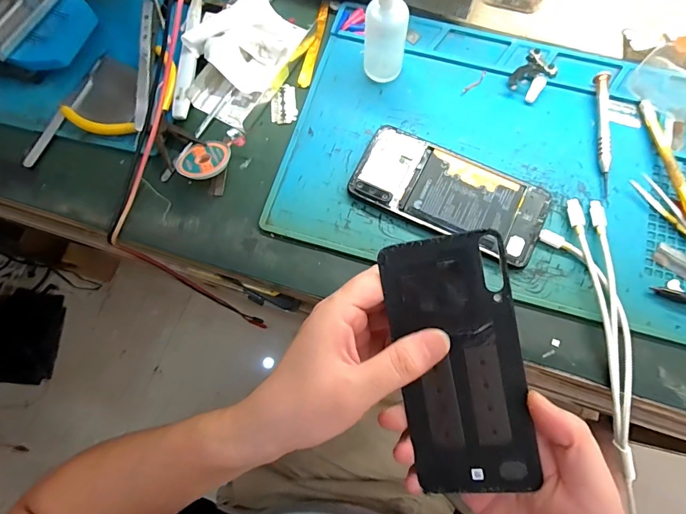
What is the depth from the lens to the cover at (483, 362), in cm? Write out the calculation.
Edge pixels: (436, 236), (483, 493)
Actual size across the view ≈ 15.4 cm
Apparent size = √((483 − 436)² + (493 − 236)²) = 261 px
Focal length ≈ 400 px
Depth = focal length × actual size ÷ apparent size = 400 × 15.4 ÷ 261 = 23.6 cm
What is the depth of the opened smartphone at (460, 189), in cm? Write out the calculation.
Edge pixels: (363, 155), (540, 233)
Actual size across the view ≈ 16.2 cm
Apparent size = √((540 − 363)² + (233 − 155)²) = 193 px
Depth = focal length × actual size ÷ apparent size = 400 × 16.2 ÷ 193 = 33.6 cm
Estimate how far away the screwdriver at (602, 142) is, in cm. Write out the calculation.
Edge pixels: (602, 71), (603, 198)
Actual size across the view ≈ 11.1 cm
Apparent size = √((603 − 602)² + (198 − 71)²) = 127 px
Depth = focal length × actual size ÷ apparent size = 400 × 11.1 ÷ 127 = 35.0 cm
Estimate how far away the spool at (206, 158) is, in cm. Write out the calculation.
Edge pixels: (174, 164), (230, 157)
Actual size across the view ≈ 4.8 cm
Apparent size = √((230 − 174)² + (164 − 157)²) = 56 px
Depth = focal length × actual size ÷ apparent size = 400 × 4.8 ÷ 56 = 34.3 cm
